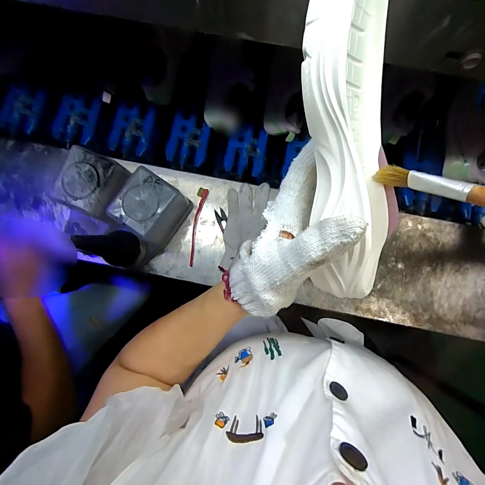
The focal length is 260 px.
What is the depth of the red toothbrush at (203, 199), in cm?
56.2
